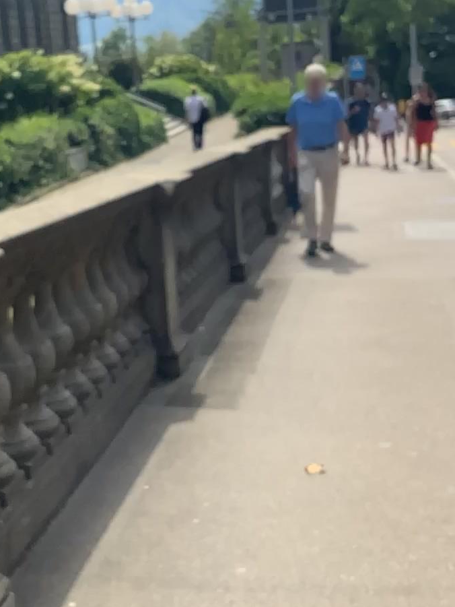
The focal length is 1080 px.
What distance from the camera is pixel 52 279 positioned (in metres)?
4.07

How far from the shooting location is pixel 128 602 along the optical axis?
3.14 metres

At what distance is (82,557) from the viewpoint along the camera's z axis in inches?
134

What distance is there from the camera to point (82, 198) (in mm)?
4058

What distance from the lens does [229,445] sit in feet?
14.9

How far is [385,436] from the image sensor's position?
15.3 feet

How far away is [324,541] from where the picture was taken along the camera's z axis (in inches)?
141

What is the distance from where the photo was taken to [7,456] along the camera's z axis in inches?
136

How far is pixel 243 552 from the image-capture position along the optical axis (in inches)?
138
